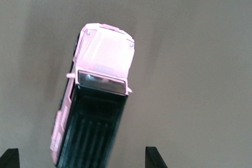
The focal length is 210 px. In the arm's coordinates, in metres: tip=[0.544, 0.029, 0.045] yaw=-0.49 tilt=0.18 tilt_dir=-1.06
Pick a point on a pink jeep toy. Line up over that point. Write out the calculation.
Pink jeep toy: at (95, 112)
Where the gripper would land: (82, 147)
Error right in the picture ≈ 0.011 m
Error up in the picture ≈ 0.028 m
Picture right, in the arm's axes = (cos(yaw), sin(yaw)) = (cos(-0.49), sin(-0.49)) = (0.882, -0.471)
Picture up, in the arm's axes = (-sin(yaw), cos(yaw)) = (0.471, 0.882)
Move = error right * picture right + error up * picture up = 0.011 * (0.882, -0.471) + 0.028 * (0.471, 0.882) = (0.023, 0.020) m
Goal = tip + move = (0.544, 0.029) + (0.023, 0.020) = (0.567, 0.049) m
Length of the move = sqrt(0.023^2 + 0.020^2) = 0.030 m
Already lined up (within 0.02 m)? 0.030 >= 0.02, so no
